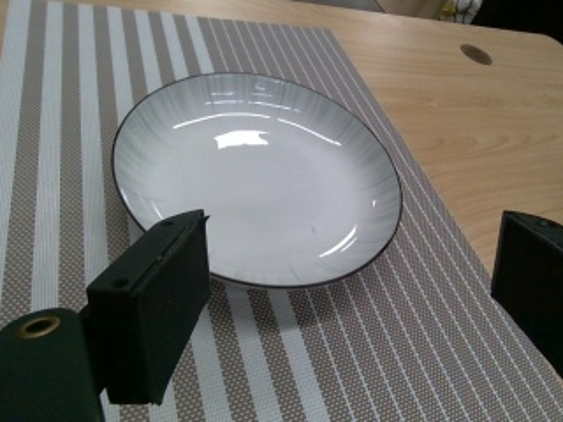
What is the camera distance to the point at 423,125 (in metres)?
0.36

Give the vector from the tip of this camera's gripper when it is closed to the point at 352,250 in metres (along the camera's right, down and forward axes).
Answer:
(0.023, 0.017, 0.119)

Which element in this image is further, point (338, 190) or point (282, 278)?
point (338, 190)

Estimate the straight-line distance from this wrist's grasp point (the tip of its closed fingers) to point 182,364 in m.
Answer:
0.12

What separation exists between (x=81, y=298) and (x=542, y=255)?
20.0 cm

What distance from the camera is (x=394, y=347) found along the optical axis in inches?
8.48

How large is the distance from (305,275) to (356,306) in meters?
0.04

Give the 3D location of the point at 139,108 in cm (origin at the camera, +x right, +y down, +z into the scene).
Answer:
(-8.6, -6.3, 24.4)

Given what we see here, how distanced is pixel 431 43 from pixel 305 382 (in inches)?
18.31

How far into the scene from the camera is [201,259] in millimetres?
88

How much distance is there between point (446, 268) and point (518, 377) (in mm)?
79

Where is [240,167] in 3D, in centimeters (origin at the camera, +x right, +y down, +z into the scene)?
(-2.8, -3.0, 27.1)

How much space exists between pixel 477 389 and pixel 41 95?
13.24 inches

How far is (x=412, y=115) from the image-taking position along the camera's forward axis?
0.37 meters

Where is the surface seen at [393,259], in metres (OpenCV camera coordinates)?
(0.076, 0.033, 0.254)

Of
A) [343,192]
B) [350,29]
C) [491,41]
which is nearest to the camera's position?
[343,192]

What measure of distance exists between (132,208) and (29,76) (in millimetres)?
158

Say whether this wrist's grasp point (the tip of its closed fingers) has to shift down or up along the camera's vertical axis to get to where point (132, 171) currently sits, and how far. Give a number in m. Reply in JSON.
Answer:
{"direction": "up", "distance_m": 0.030}

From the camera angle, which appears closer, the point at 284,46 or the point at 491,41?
the point at 284,46

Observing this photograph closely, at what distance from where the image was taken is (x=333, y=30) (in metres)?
0.44

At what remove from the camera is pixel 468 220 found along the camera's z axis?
0.962ft

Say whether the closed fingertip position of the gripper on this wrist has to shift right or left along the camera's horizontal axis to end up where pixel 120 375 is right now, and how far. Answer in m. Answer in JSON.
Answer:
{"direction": "left", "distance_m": 0.048}

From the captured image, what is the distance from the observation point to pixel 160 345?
2.80 inches

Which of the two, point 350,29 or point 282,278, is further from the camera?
point 350,29

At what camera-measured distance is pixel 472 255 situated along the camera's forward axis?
10.68 inches

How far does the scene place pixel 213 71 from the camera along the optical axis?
13.28 inches

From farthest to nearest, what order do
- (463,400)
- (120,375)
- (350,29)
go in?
(350,29)
(463,400)
(120,375)
